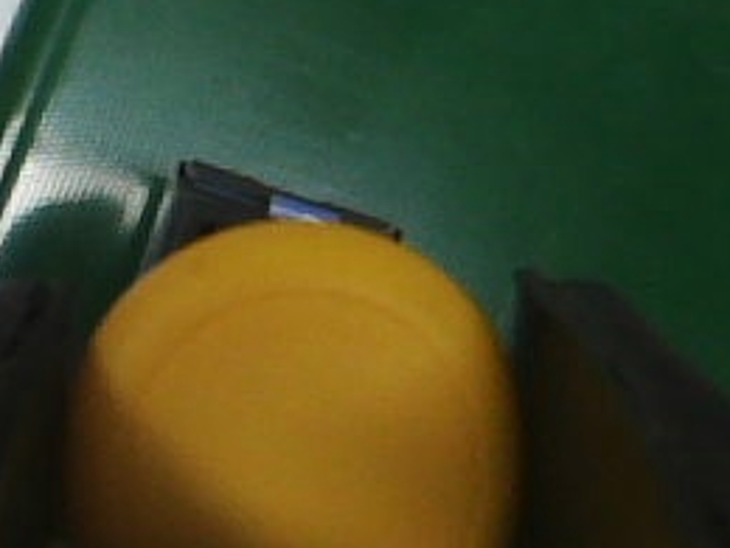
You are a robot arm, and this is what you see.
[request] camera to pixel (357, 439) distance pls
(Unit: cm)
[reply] It's roughly 11.4 cm from the lens.
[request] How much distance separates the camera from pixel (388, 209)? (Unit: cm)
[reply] Pixel (388, 209) sits about 20.9 cm away.
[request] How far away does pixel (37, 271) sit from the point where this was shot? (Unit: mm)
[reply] Somewhere near 196 mm.
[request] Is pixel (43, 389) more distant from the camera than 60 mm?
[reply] yes
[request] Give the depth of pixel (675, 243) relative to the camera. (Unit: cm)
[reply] Somewhere near 21.8 cm.
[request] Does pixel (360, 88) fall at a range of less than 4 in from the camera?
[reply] no
